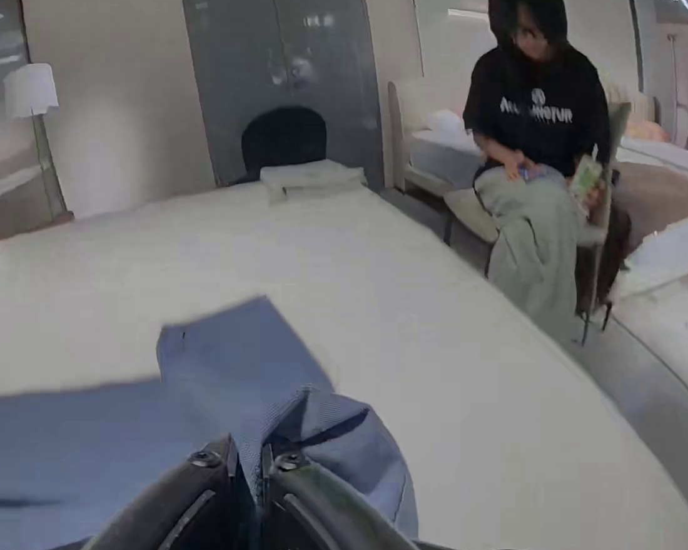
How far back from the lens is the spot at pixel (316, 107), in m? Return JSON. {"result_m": 2.66}
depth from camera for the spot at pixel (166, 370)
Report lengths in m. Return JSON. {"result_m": 0.38}
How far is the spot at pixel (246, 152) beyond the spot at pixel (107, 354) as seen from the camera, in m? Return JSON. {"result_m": 1.45}
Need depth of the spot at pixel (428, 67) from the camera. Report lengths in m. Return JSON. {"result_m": 2.73}
